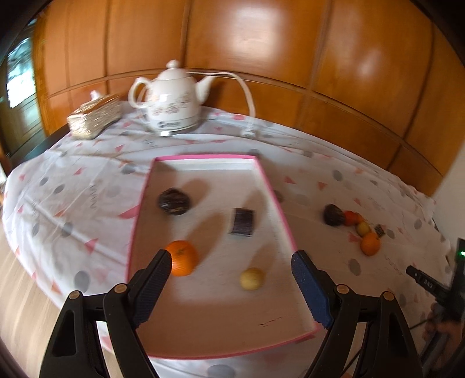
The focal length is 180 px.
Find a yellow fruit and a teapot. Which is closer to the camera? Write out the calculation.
Yellow fruit: pixel (251, 278), depth ~ 17.4 cm
Teapot: pixel (174, 102), depth ~ 36.1 cm
Comparison: 17.4 < 36.1
Closer to the camera: yellow fruit
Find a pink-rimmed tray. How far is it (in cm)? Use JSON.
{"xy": [218, 252], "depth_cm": 21.4}
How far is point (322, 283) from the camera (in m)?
0.074
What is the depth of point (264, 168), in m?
0.354
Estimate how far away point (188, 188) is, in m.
0.285
